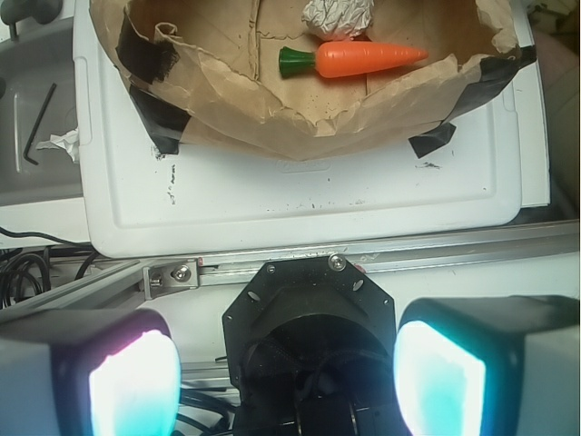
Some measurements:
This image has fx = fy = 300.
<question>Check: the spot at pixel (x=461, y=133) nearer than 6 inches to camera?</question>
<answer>no</answer>
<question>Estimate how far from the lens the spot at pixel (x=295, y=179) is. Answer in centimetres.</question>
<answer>Depth: 25.8 centimetres.</answer>
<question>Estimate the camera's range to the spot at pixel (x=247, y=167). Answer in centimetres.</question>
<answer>Estimated at 25.9 centimetres.</answer>
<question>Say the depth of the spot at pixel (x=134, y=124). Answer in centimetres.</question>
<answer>Estimated at 26.1 centimetres.</answer>
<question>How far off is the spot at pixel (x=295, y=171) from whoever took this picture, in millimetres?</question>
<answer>Around 258 millimetres.</answer>
